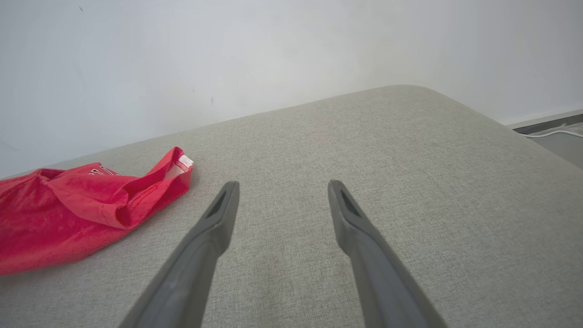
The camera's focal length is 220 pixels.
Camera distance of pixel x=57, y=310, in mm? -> 165 mm.
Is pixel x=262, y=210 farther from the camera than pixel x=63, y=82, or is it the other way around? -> Pixel x=63, y=82.
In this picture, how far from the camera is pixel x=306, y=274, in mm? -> 160 mm.
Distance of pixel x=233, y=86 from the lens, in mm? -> 522 mm.
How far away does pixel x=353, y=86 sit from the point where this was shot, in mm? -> 550 mm.
